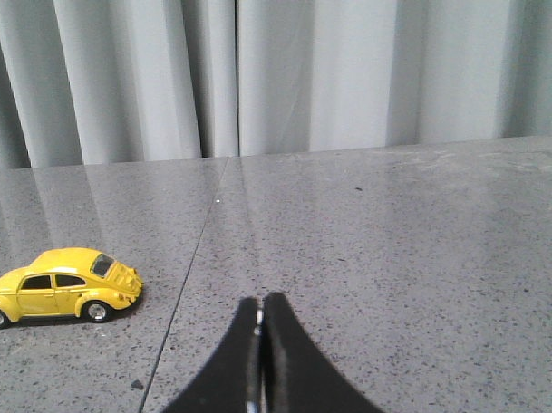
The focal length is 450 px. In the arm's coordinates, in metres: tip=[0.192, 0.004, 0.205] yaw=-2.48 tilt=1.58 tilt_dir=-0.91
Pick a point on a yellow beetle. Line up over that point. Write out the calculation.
Yellow beetle: pixel (72, 281)
Spot straight below the gripper: below the image
Error right in the image ≈ -0.135 m
Error up in the image ≈ 0.158 m
Image right, in the arm's axes = (cos(yaw), sin(yaw)) = (cos(-2.48), sin(-2.48)) = (-0.789, -0.614)
Image up, in the arm's axes = (-sin(yaw), cos(yaw)) = (0.614, -0.789)
Move = error right × image right + error up × image up = -0.135 × (-0.789, -0.614) + 0.158 × (0.614, -0.789) = (0.204, -0.042) m
Target = tip + move = (0.192, 0.004) + (0.204, -0.042) = (0.396, -0.038) m
Length of the move = √(0.204² + (-0.042)²) = 0.208 m
Lined up already (within 0.02 m)? 0.208 ≥ 0.02, so no
